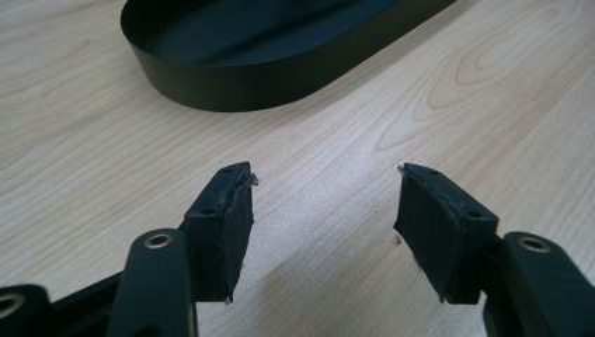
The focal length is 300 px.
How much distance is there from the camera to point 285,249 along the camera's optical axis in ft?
0.41

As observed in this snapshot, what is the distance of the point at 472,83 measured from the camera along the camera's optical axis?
0.599ft

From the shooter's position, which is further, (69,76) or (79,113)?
(69,76)

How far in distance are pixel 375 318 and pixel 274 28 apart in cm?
20.2

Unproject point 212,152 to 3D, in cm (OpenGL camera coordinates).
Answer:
(-4.4, 0.8, -15.9)

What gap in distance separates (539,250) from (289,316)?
0.263 ft

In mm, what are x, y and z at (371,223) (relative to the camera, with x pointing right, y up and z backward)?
(32, -24, -131)

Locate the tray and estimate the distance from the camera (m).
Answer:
[232, 87], 0.163 m

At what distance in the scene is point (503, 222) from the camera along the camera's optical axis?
12.8 centimetres

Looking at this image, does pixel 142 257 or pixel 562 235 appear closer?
pixel 142 257

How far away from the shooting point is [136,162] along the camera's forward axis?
15.8cm

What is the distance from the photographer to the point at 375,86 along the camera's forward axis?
0.18m

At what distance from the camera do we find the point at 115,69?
208 millimetres

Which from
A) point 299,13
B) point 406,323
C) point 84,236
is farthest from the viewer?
point 299,13

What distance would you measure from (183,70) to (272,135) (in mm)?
58

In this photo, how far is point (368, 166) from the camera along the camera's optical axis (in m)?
0.15

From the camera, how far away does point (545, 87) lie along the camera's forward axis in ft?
0.58

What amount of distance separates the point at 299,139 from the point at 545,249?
116 millimetres
